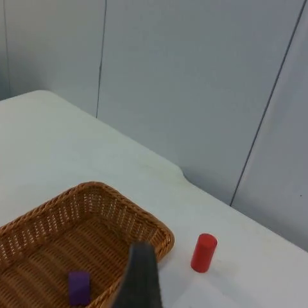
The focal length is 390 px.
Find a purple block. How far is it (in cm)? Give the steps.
Location: (79, 286)
Edges: (68, 288), (89, 288)
Size in the image = 89 − 68 = 21 px
Actual size ≈ 3.1 cm
Distance from the camera = focal length × actual size ÷ size in the image = 390 × 3.1 ÷ 21 = 57.6 cm
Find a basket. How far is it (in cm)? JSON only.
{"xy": [18, 238], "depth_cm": 60.8}
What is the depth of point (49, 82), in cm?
114.7
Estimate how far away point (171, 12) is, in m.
0.769
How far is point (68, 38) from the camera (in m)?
1.016
